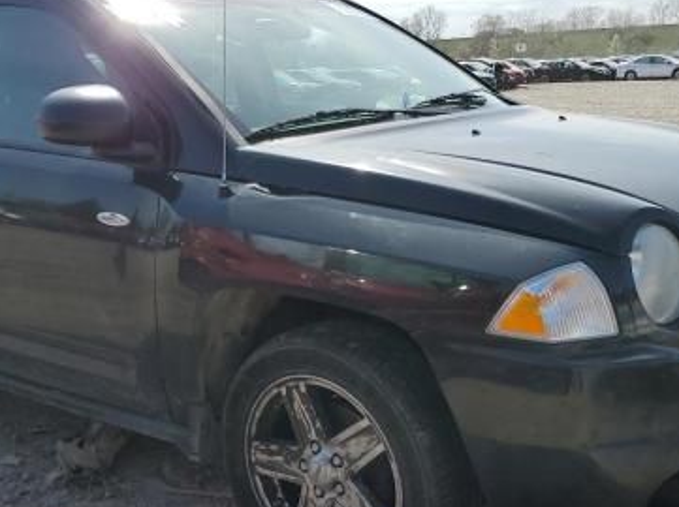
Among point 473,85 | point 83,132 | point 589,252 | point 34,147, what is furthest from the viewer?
point 473,85

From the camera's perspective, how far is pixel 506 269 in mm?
2503

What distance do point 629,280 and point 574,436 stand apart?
40 cm

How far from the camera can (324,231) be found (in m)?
2.78

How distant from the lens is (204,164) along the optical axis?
3.11 m

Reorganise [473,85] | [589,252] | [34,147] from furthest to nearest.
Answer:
[473,85] → [34,147] → [589,252]

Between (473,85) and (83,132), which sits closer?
(83,132)

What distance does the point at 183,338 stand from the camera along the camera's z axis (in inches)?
124

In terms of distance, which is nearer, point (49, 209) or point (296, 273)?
point (296, 273)

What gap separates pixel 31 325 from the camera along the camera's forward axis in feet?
11.9

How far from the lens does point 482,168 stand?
287 centimetres

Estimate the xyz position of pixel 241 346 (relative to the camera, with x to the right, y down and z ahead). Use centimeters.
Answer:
(-30, 29, 311)

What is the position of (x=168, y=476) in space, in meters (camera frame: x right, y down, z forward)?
(-0.68, 0.88, 3.95)

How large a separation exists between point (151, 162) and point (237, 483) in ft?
3.43

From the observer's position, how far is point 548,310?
8.06 feet

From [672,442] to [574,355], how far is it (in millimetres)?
326

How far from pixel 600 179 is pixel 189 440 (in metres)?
1.52

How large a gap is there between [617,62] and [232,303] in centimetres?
6077

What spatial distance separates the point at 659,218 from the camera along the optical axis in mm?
2628

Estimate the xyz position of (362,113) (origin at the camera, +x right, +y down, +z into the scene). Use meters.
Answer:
(0.08, -0.48, 3.55)

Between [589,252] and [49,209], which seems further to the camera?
[49,209]

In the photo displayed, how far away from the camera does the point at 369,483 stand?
292cm

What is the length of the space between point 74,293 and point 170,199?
569 mm
